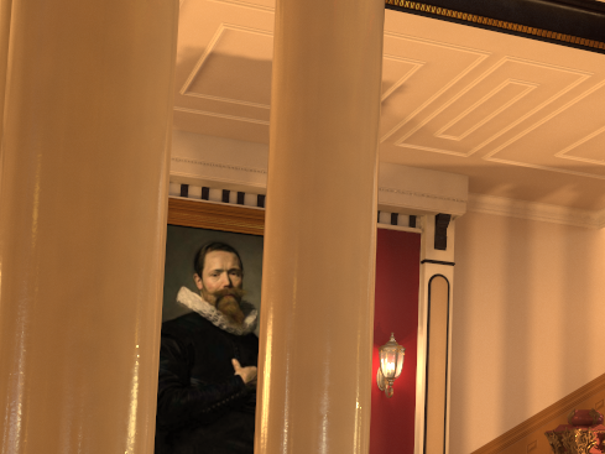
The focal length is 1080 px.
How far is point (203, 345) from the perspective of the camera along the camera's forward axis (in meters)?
11.4

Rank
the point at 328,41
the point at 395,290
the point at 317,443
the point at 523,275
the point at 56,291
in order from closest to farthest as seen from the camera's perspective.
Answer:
the point at 56,291 < the point at 317,443 < the point at 328,41 < the point at 395,290 < the point at 523,275

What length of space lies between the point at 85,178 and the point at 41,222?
0.40 feet

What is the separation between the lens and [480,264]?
1301 centimetres

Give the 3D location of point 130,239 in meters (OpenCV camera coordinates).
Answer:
(-0.34, 0.03, 2.19)

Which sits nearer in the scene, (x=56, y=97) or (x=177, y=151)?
(x=56, y=97)

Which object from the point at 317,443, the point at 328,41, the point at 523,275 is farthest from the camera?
the point at 523,275

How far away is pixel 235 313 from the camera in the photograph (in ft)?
38.0

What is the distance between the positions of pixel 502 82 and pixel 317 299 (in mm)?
7186

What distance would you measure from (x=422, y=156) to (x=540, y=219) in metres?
2.31

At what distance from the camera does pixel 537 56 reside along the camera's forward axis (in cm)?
945

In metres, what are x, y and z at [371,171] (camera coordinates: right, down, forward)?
(0.21, -0.17, 3.37)

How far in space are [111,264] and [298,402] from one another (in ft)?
3.63

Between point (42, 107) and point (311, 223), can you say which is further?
point (311, 223)

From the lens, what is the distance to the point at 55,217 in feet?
7.06

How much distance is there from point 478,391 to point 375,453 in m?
1.64

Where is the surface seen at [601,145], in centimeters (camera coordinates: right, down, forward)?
(312, -84, 1142)

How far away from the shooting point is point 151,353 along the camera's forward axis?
2.20 m

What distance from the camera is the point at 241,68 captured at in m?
9.94

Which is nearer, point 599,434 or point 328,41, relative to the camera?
point 328,41

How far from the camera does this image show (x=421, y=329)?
1223 centimetres

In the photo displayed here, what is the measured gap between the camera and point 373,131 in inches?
134

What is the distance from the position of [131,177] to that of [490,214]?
445 inches
